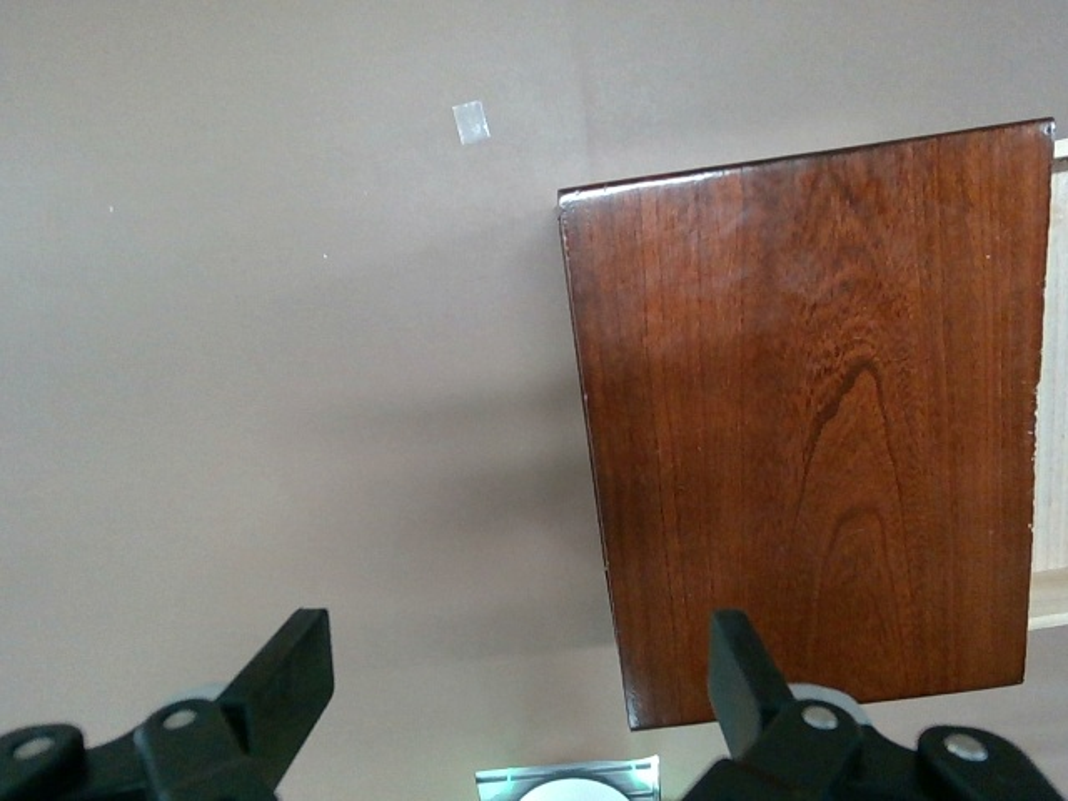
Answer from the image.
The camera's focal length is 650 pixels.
Edge to edge, the glossy wooden box spans 25.4 cm.
The z-distance from the camera to the glossy wooden box is 35.6 cm.
